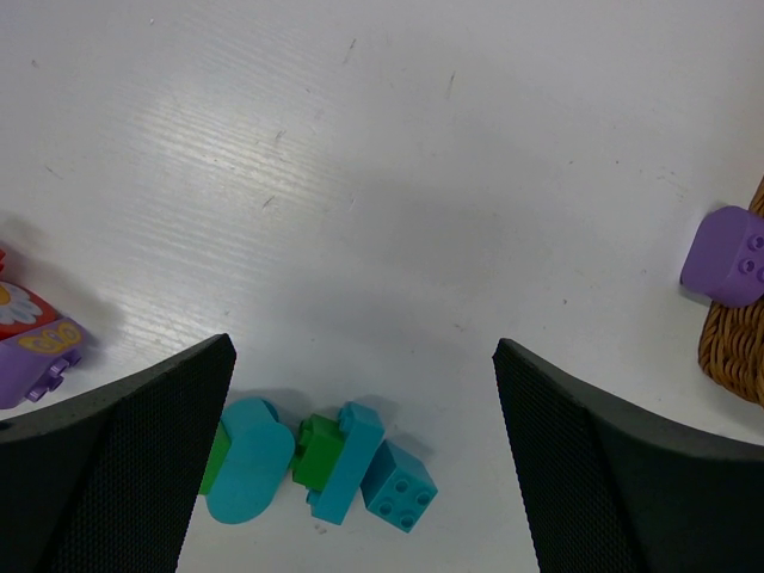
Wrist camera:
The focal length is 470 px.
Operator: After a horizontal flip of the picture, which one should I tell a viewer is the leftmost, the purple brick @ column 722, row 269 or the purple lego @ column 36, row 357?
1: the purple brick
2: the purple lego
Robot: 1
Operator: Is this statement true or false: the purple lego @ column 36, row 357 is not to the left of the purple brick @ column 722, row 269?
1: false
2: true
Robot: 1
